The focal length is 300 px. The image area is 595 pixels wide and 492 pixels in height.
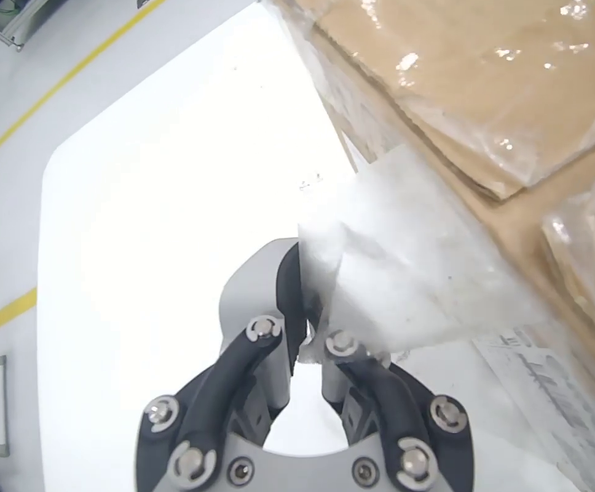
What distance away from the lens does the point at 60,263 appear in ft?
1.281

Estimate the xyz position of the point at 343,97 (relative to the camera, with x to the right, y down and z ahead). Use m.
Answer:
(0.016, -0.052, 0.105)

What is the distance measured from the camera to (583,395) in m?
0.060

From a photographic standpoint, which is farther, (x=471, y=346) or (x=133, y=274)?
(x=133, y=274)

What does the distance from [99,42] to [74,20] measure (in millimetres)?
641

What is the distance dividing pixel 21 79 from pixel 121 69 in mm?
1371

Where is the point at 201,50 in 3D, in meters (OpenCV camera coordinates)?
(-0.126, -0.255, 0.392)

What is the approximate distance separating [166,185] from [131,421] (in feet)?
0.839

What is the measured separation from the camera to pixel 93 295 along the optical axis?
348mm

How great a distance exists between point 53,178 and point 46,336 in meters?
0.242

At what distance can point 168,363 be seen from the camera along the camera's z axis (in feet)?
0.921

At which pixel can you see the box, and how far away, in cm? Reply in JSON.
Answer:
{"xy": [476, 60], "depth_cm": 7.0}

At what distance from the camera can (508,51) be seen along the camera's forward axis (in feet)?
0.220

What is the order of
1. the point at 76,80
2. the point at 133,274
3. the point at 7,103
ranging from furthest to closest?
the point at 7,103
the point at 76,80
the point at 133,274

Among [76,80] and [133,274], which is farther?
[76,80]

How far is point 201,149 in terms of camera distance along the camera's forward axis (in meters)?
0.340

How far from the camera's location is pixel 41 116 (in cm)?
193.5

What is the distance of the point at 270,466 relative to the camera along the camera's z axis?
5.8cm
